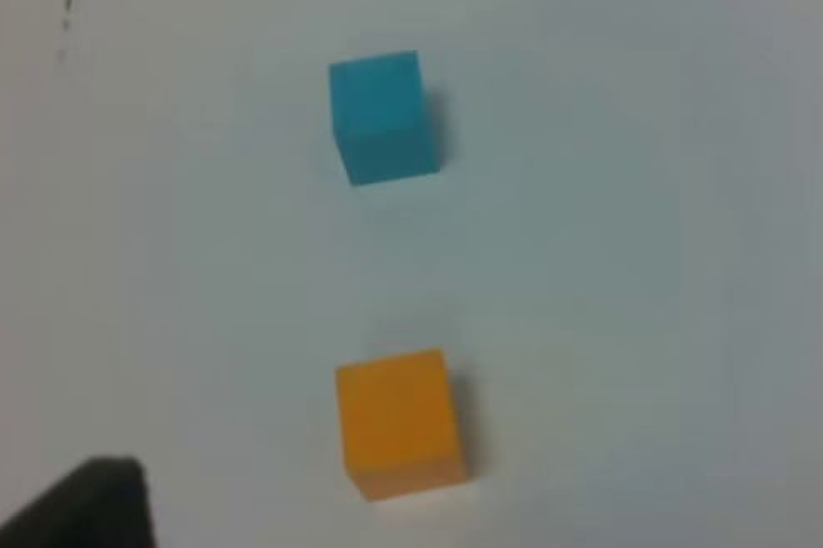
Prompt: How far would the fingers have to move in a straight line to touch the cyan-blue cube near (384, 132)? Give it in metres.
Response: I estimate 0.272 metres.

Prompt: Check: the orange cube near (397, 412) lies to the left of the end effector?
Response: Yes.

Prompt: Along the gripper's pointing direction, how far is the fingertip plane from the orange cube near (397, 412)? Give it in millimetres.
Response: The orange cube near (397, 412) is 177 millimetres ahead.

